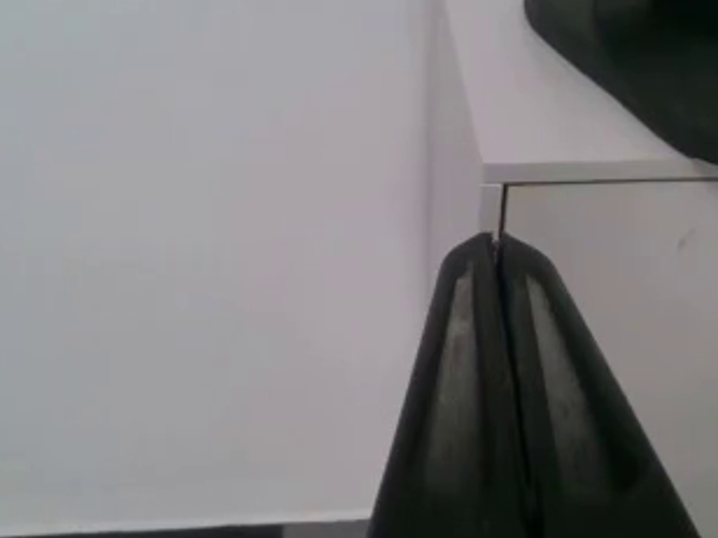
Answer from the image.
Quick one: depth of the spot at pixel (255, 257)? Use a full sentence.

Judging by eye, the spot at pixel (255, 257) is 593 millimeters from the camera.

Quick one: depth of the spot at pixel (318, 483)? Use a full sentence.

Judging by eye, the spot at pixel (318, 483) is 769 millimeters from the camera.

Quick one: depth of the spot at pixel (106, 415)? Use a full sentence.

Judging by eye, the spot at pixel (106, 415) is 698 millimeters from the camera.

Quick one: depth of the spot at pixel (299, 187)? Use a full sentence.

Judging by eye, the spot at pixel (299, 187) is 556 millimeters from the camera.

